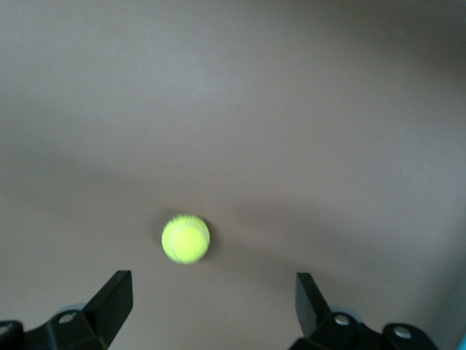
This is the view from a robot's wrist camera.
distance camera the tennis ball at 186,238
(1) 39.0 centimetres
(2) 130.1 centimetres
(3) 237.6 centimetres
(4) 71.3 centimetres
(1) 39.0 centimetres
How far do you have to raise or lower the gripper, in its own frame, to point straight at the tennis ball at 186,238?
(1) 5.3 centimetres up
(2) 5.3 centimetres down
(2) 5.3 centimetres down
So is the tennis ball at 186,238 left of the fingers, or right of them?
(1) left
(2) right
(1) left
